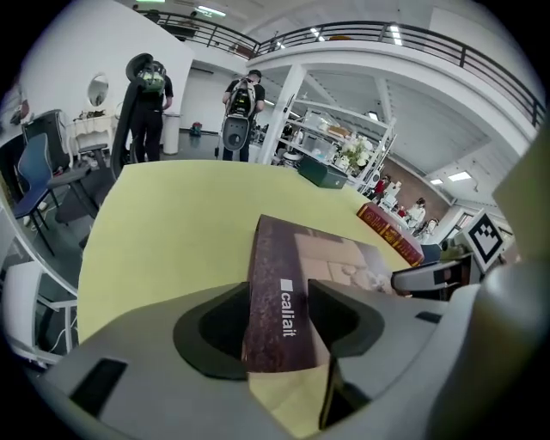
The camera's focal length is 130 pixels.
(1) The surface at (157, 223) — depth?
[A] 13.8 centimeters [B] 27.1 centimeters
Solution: [A] 13.8 centimeters
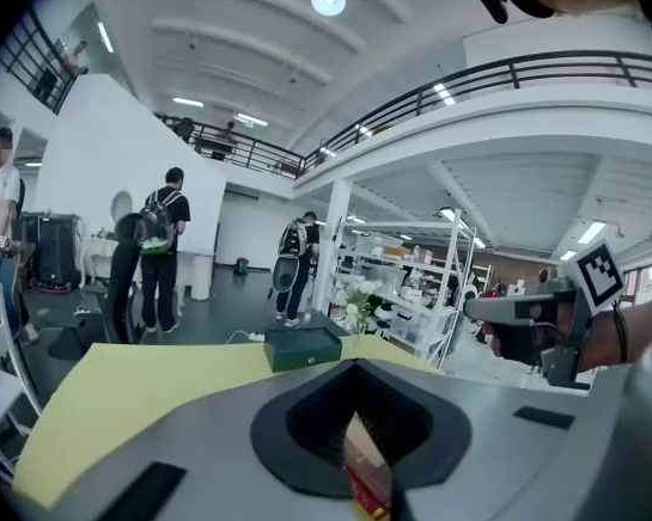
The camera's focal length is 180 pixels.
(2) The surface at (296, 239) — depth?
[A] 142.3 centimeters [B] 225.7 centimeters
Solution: [B] 225.7 centimeters
